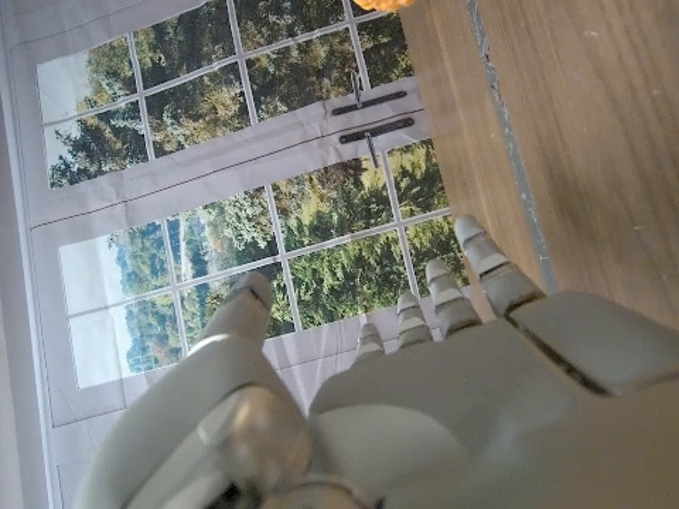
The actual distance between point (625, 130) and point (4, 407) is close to 34.7 inches.
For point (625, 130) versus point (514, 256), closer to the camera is point (625, 130).
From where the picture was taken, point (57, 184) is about 23.7 inches away.
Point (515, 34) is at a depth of 7.8 inches.
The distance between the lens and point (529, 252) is 9.8 inches.
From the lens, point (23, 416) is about 22.3 inches away.
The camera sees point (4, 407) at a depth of 22.5 inches.
